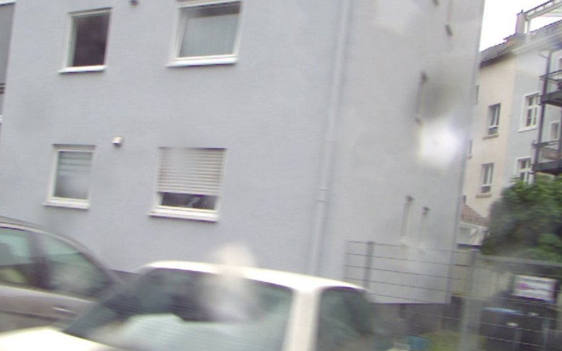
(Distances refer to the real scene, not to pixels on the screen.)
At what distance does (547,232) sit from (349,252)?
691 cm

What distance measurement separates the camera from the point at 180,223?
11.3 m

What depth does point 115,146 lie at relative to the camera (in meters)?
12.1

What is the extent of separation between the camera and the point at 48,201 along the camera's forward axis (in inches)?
501

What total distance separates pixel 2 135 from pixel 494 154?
30.5m

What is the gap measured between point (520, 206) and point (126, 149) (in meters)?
10.1

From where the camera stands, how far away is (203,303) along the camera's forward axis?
4.11 metres

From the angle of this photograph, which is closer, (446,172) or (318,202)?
(318,202)

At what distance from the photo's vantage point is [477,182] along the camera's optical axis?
3890cm

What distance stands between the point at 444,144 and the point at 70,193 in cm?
1024

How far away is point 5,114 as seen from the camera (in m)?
13.5

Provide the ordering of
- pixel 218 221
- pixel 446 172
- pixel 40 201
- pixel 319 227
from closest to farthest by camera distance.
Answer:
pixel 319 227 < pixel 218 221 < pixel 40 201 < pixel 446 172

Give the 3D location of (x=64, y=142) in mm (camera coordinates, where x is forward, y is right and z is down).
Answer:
(12720, -4535, -671)

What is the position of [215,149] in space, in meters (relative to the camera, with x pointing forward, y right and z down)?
(11.31, -1.20, -0.45)

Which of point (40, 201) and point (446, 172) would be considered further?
point (446, 172)

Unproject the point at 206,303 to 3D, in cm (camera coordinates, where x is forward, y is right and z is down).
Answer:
(410, -50, 82)

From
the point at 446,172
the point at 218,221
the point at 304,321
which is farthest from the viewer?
the point at 446,172

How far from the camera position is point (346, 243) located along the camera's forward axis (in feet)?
34.8

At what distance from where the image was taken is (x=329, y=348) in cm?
307

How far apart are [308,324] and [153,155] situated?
9.20 meters

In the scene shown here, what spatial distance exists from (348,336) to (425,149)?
13.2 metres

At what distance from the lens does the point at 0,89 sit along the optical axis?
52.8ft

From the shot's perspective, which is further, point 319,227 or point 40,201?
point 40,201
